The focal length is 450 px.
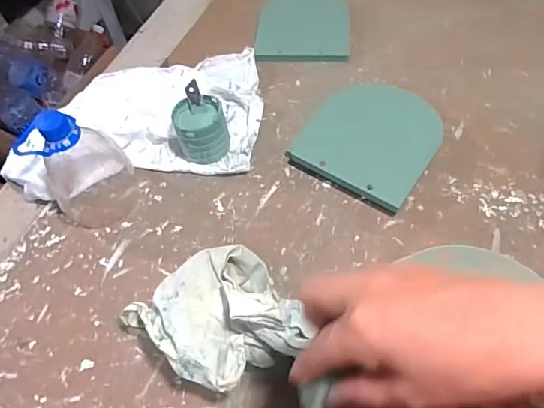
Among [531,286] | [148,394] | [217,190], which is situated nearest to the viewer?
[531,286]

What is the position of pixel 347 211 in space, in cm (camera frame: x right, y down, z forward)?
(9.2, 1.0, 54.6)

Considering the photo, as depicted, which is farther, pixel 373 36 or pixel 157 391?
pixel 373 36

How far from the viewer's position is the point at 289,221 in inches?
21.40

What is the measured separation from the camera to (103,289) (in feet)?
1.679

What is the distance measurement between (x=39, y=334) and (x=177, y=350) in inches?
7.52

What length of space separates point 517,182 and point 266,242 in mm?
315

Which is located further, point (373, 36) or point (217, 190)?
point (373, 36)

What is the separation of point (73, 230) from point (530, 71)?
67.4 cm

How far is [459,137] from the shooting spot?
59.7 centimetres

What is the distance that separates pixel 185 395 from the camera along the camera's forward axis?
17.29 inches

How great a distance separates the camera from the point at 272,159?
59.8cm

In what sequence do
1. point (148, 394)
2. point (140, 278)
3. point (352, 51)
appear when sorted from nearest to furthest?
1. point (148, 394)
2. point (140, 278)
3. point (352, 51)

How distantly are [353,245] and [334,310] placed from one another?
27.1cm

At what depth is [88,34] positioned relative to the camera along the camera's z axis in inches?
57.13

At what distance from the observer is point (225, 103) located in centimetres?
64.0

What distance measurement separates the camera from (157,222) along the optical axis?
55.6cm

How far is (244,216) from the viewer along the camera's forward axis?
552 mm

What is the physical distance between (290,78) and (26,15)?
125.3cm

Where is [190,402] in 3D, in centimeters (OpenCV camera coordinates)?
(-7.8, 19.0, 43.6)

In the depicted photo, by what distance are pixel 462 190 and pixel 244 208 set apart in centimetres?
26.7

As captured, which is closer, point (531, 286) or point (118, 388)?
point (531, 286)

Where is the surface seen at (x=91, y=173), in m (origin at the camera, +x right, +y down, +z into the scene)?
(-0.236, -0.040, 0.596)
